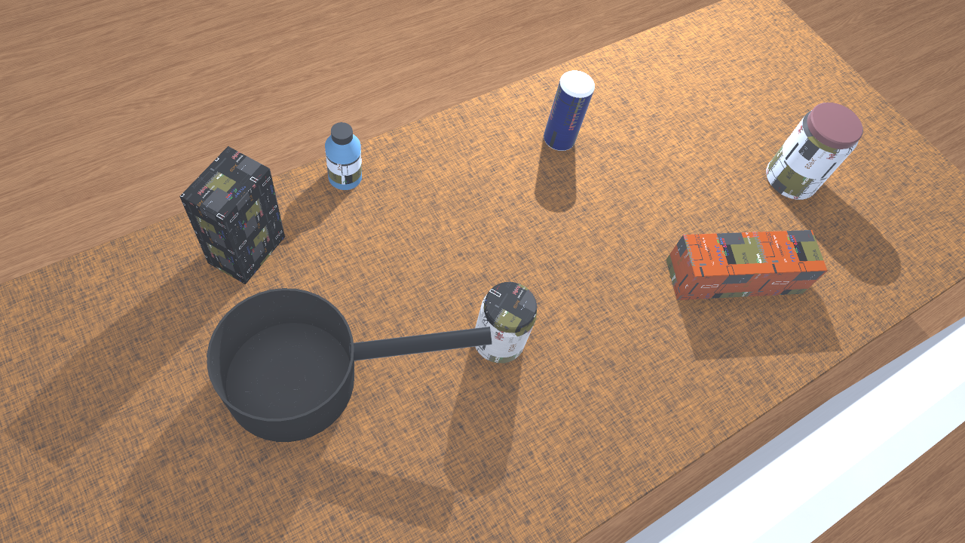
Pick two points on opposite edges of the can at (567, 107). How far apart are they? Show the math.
Physical size: about 13.5 cm
Endpoints: (553, 149), (581, 71)
Size in the image = sqrt((581 - 553)^2 + (149 - 71)^2) = 83 px
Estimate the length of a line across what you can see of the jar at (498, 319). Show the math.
Physical size: about 6.9 cm
Endpoints: (479, 311), (529, 333)
Size in the image = sqrt((529 - 479)^2 + (333 - 311)^2) = 55 px
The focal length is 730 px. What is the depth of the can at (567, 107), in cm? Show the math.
Depth = focal length * physical size / size in the image = 730 * 13.5 / 83 = 118.7 cm
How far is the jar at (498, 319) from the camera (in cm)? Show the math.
Depth = focal length * physical size / size in the image = 730 * 6.9 / 55 = 91.6 cm
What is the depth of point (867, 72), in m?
2.402
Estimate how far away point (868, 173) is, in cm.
124.5
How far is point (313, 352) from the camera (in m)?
0.967
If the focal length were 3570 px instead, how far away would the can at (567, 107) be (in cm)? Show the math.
Depth = focal length * physical size / size in the image = 3570 * 13.5 / 83 = 580.7 cm
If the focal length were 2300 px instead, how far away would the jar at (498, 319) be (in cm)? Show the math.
Depth = focal length * physical size / size in the image = 2300 * 6.9 / 55 = 288.5 cm
